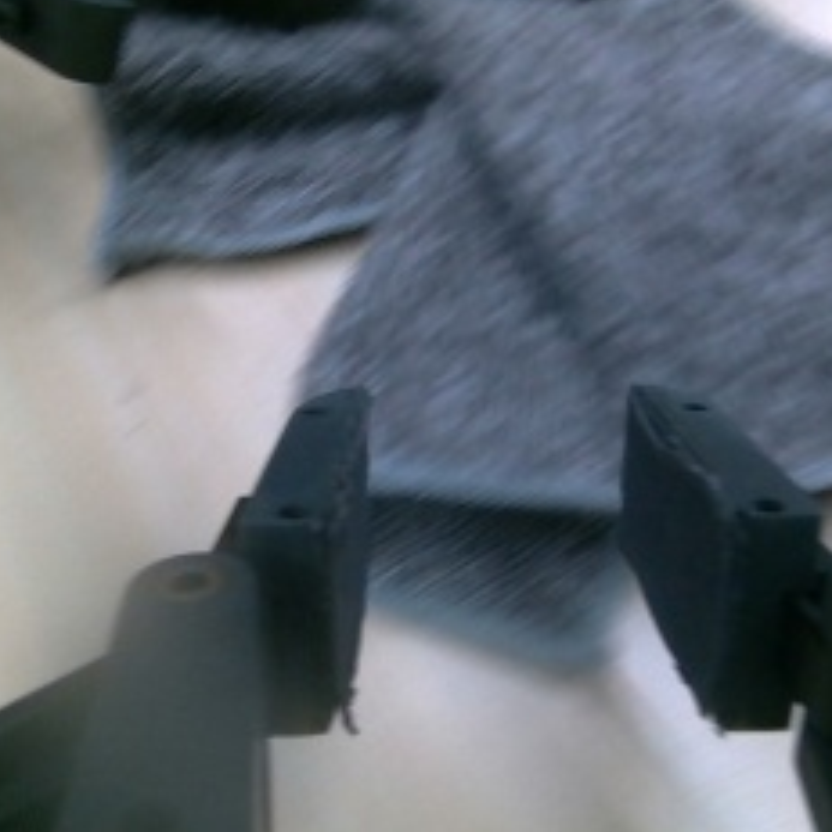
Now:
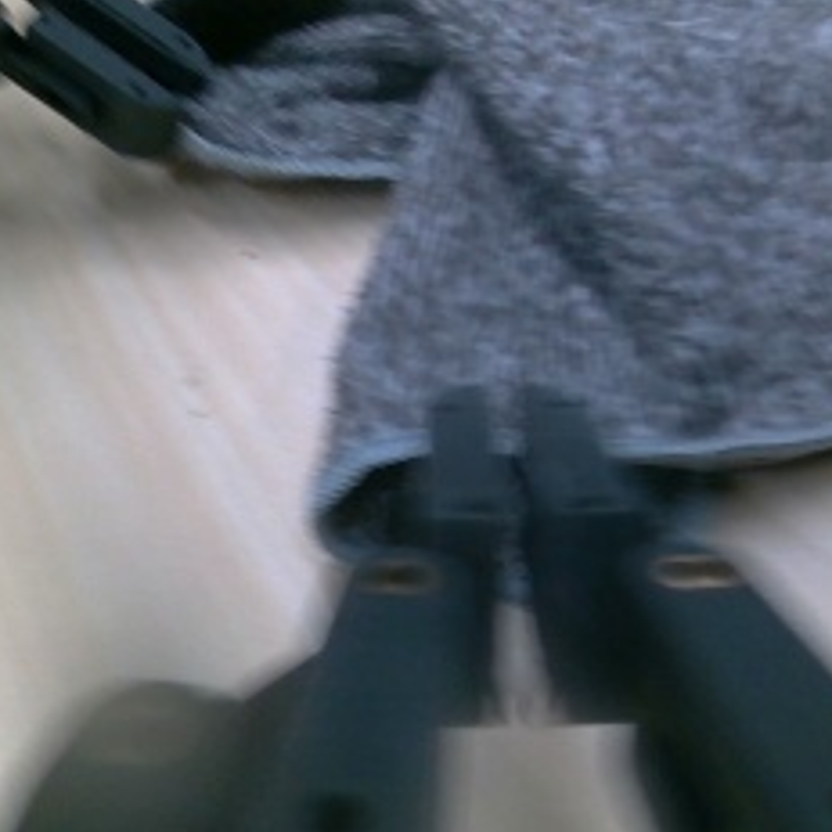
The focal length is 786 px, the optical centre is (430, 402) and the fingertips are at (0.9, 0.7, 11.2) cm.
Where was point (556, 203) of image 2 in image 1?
[531, 238]
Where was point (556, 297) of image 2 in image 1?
[517, 330]
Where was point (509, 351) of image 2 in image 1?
[468, 378]
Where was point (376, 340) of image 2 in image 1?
[342, 356]
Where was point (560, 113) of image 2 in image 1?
[548, 149]
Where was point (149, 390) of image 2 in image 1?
[90, 402]
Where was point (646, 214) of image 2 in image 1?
[617, 256]
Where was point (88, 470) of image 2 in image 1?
[25, 478]
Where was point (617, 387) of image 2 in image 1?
[562, 426]
